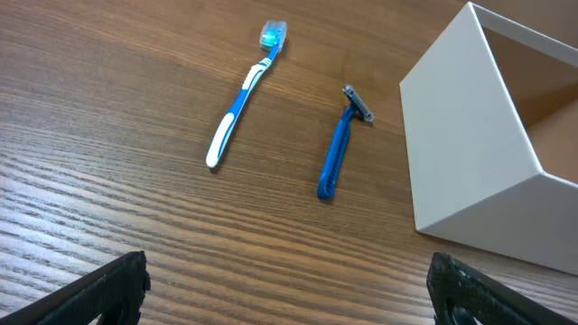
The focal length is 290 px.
Alignment to the blue-and-white toothbrush at (274, 32), two components please: lateral and vertical. In inches, please. 0.6 inches to the left; 2.4 inches up
Left or right: which way must the jaws travel to line up with the blue razor at (330, 172)? right
how far ahead of the gripper tips is the blue-and-white toothbrush at (274, 32) along its axis
In inches, please. 10.2 inches
